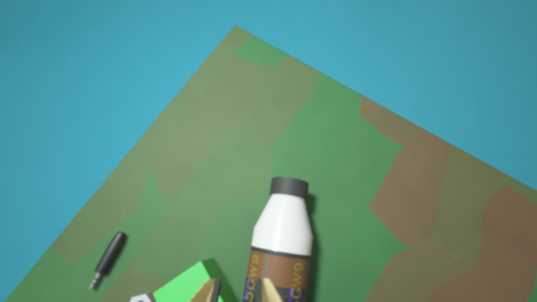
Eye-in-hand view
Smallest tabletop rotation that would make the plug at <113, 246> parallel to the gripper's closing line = 65 degrees
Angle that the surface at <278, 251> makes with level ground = 4 degrees
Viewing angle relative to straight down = 17 degrees
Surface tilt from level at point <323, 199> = 0 degrees
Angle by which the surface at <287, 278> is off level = 19 degrees
